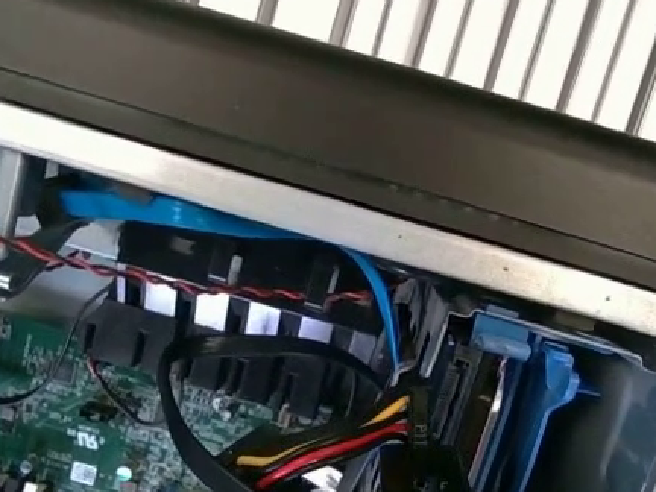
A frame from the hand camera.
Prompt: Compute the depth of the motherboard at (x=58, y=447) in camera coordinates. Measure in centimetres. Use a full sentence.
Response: The depth of the motherboard at (x=58, y=447) is 33.2 cm.

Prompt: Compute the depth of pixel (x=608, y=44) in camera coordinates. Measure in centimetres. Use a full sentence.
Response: The depth of pixel (x=608, y=44) is 31.3 cm.

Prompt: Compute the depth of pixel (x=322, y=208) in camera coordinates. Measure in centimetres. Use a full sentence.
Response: The depth of pixel (x=322, y=208) is 15.7 cm.

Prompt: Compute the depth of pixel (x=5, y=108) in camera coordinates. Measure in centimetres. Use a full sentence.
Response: The depth of pixel (x=5, y=108) is 16.4 cm.

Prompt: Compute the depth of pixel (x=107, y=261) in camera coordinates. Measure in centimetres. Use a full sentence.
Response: The depth of pixel (x=107, y=261) is 24.5 cm.

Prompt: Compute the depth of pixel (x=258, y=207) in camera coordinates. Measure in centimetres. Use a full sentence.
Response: The depth of pixel (x=258, y=207) is 15.9 cm.

